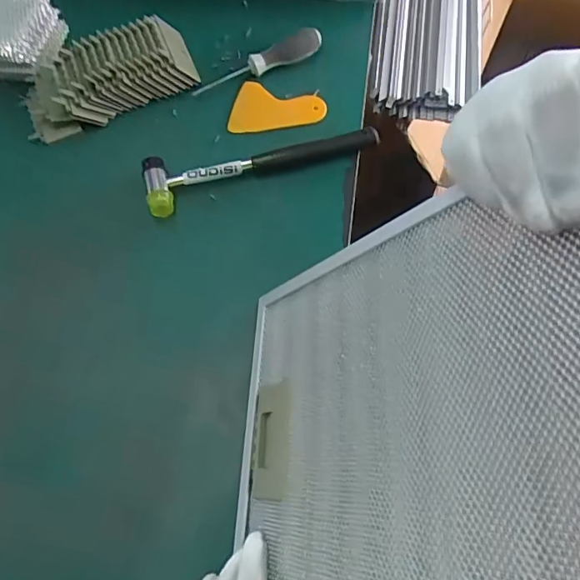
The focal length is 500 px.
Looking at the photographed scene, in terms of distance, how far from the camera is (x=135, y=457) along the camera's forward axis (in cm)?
43.9

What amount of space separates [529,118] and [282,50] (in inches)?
17.10

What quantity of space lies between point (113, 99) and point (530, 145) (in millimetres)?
464

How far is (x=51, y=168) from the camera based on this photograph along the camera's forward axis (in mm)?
536

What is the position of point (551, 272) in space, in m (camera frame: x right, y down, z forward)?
(0.132, -0.009, 0.251)

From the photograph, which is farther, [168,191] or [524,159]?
[168,191]

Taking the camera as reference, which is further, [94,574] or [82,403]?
[82,403]

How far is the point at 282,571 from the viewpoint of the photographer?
337 mm

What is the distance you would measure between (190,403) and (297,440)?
0.428 ft

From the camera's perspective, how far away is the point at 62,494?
1.396 ft

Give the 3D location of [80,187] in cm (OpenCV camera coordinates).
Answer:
(-22.4, -11.0, 53.4)

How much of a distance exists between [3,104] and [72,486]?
0.42 metres

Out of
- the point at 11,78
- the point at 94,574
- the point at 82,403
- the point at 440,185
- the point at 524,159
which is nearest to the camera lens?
the point at 524,159

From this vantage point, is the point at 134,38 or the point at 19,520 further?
the point at 134,38

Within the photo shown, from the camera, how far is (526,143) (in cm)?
21.0

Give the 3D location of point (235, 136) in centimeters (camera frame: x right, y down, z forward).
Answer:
(-5.9, -16.6, 53.7)

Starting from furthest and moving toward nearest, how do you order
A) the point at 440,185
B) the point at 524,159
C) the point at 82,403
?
1. the point at 440,185
2. the point at 82,403
3. the point at 524,159

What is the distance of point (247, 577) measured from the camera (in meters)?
0.34

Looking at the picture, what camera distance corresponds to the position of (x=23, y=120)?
1.803 feet

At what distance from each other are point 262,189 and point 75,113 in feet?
0.70

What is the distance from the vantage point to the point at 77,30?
634 mm

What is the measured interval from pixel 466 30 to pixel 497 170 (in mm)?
1039

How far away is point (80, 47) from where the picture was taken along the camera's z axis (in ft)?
1.78
